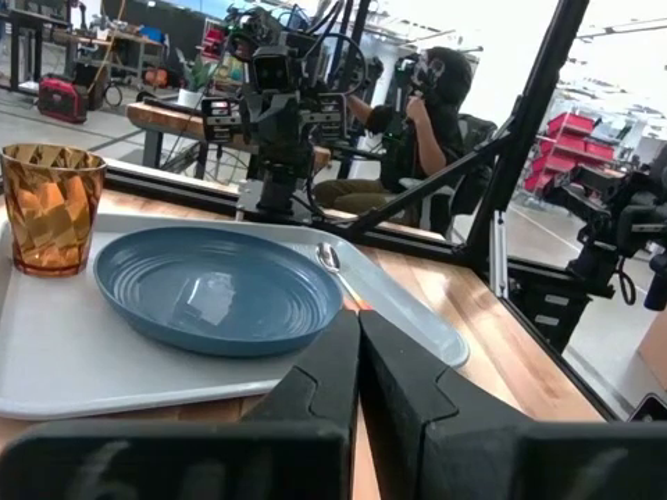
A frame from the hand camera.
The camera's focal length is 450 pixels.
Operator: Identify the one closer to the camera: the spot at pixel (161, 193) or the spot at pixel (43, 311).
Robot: The spot at pixel (43, 311)
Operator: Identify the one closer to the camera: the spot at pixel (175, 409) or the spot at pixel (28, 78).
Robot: The spot at pixel (175, 409)
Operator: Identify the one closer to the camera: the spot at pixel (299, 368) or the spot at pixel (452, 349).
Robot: The spot at pixel (299, 368)
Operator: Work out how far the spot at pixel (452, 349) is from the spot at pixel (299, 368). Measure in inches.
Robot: 17.2 inches
